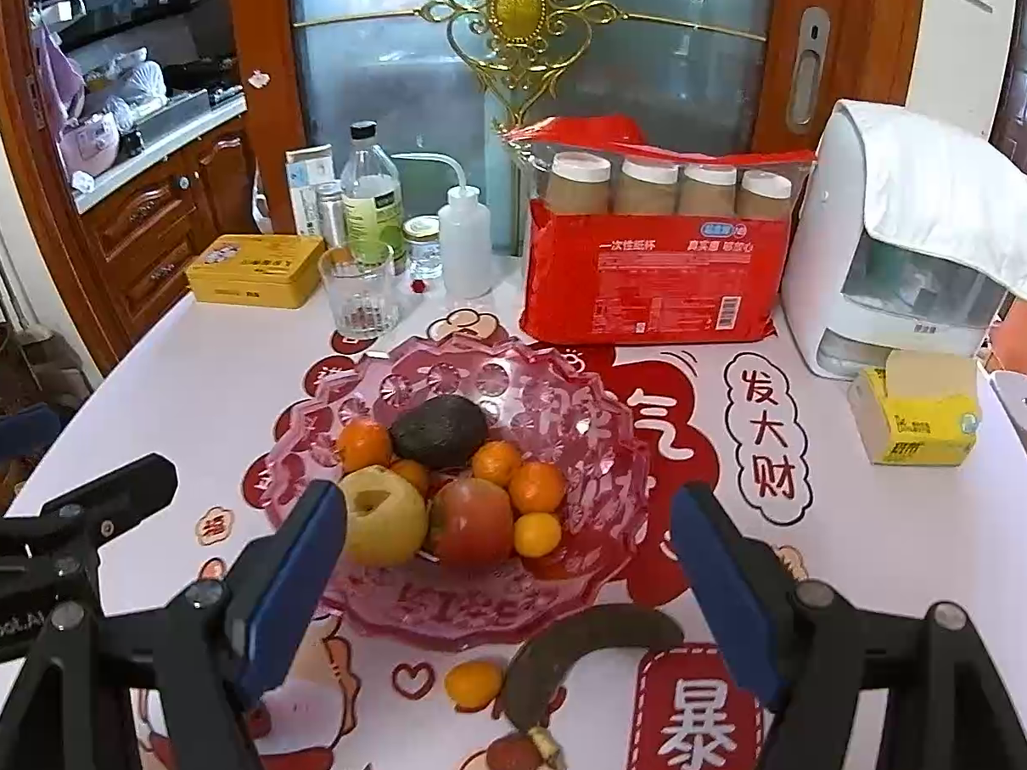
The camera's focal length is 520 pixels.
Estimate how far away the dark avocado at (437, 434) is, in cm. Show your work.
Actual size ≈ 7.5 cm
Endpoints: (395, 448), (486, 418)
Size in the image = √((486 - 395)² + (448 - 418)²) = 96 px
Depth = focal length × actual size / size in the image = 520 × 7.5 / 96 = 40.6 cm
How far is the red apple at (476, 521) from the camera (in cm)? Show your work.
Actual size ≈ 5.6 cm
Endpoints: (429, 520), (512, 523)
Size in the image = √((512 - 429)² + (523 - 520)²) = 83 px
Depth = focal length × actual size / size in the image = 520 × 5.6 / 83 = 35.1 cm
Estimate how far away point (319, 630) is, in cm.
31.5
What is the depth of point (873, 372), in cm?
44.1
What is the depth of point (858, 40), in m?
0.415
